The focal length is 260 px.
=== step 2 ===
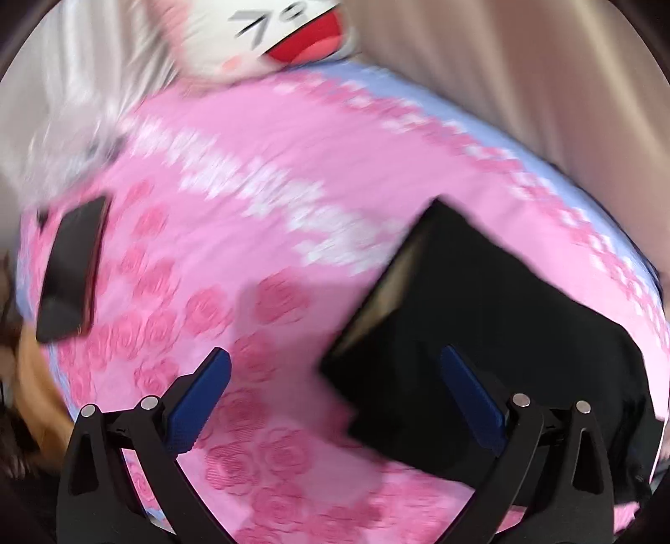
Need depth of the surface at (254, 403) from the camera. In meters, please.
Around 0.131 meters.
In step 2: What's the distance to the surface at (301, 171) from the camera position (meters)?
0.229 meters or so.
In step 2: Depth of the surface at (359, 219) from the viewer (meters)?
Maybe 0.207 meters.
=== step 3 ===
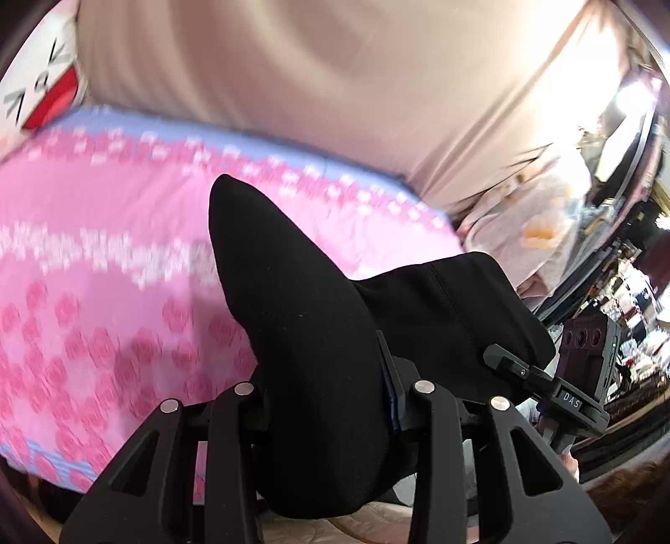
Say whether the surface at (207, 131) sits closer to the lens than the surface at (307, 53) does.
No.
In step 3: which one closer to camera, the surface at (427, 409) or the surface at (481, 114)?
The surface at (427, 409) is in front.
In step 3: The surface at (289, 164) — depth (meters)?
Approximately 0.549 meters.
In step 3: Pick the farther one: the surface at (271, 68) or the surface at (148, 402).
The surface at (271, 68) lies farther out.
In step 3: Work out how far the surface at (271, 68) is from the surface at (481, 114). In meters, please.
Close to 0.525 meters.
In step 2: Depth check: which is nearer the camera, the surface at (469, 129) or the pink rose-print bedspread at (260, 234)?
The pink rose-print bedspread at (260, 234) is closest.
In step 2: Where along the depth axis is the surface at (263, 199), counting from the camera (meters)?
Estimated at 0.207 meters.
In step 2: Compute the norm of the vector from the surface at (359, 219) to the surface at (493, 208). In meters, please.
About 0.165 meters.
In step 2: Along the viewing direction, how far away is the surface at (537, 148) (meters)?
Close to 0.331 meters.
